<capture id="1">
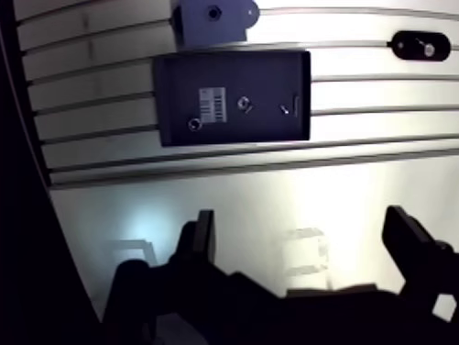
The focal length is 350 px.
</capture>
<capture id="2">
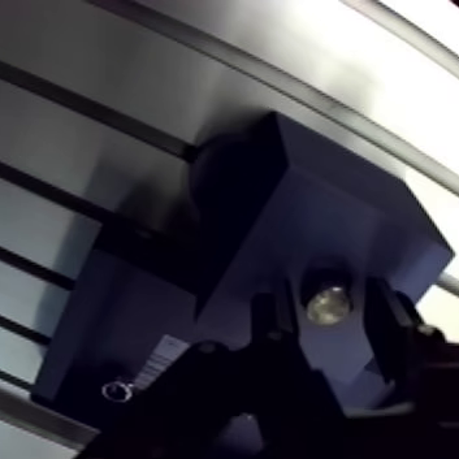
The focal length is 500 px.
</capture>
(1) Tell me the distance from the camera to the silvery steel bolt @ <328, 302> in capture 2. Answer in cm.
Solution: Its depth is about 18 centimetres.
